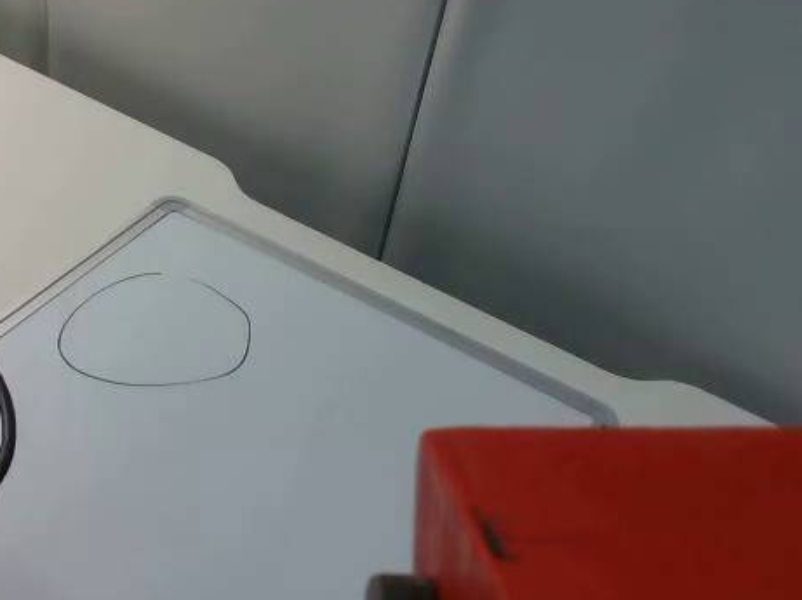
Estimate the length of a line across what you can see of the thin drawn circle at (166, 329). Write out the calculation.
True span ~ 13.4 cm
Edges: (61, 329), (251, 329)
Span in the image = 251 - 61 = 190 px
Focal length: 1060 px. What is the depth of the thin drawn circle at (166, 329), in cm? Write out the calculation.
Distance from the camera = focal length * true span / span in the image = 1060 * 13.4 / 190 = 74.8 cm
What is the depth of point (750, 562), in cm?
8.7
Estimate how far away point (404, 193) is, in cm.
89.0
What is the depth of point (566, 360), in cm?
79.0
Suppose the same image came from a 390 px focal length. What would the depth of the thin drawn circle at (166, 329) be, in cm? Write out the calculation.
Distance from the camera = focal length * true span / span in the image = 390 * 13.4 / 190 = 27.5 cm
